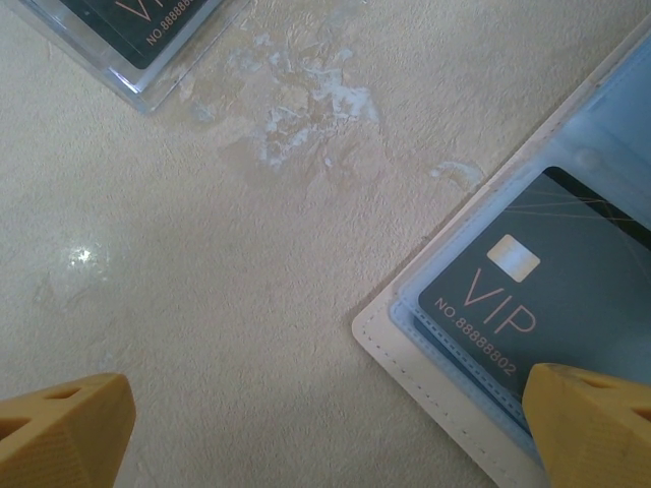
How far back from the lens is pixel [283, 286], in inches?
4.8
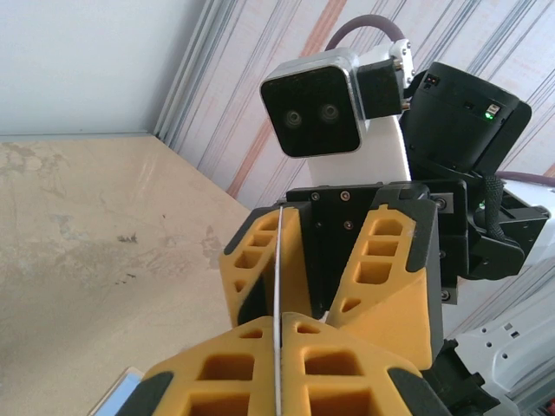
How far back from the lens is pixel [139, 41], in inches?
29.6
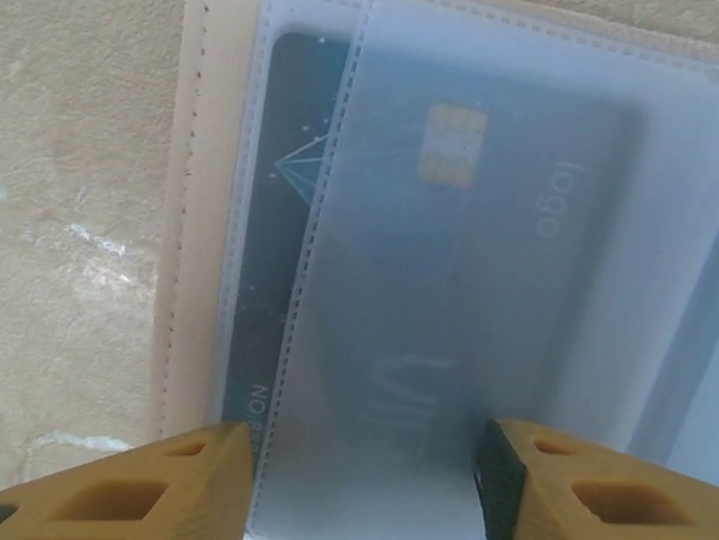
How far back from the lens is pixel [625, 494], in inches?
2.9
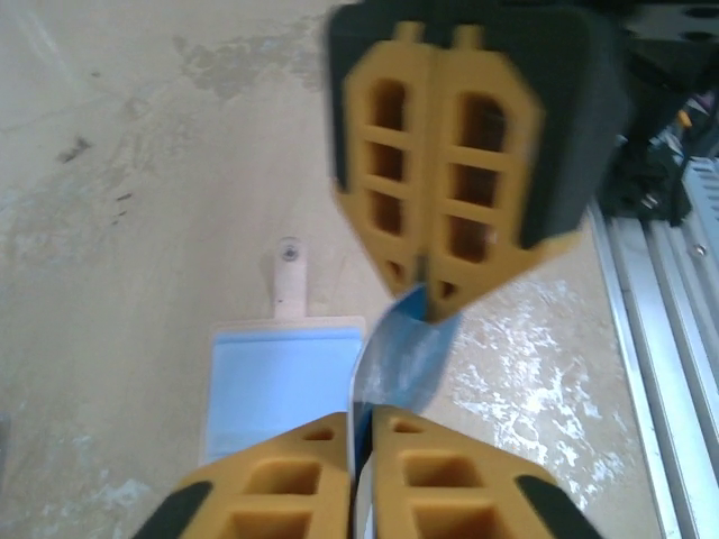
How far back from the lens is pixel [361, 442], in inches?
3.1
